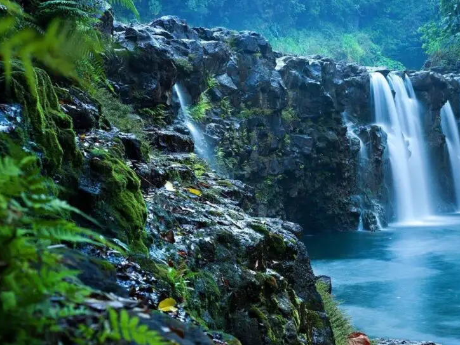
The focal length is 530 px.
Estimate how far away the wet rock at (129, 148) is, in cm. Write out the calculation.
Edge pixels: (127, 133), (138, 161)
True size ~ 26.6 cm
Size in pixels = sqrt((138 - 127)**2 + (161 - 133)**2) = 30 px
Distance = focal length * true size / size in pixels = 530 * 26.6 / 30 = 469.9 cm
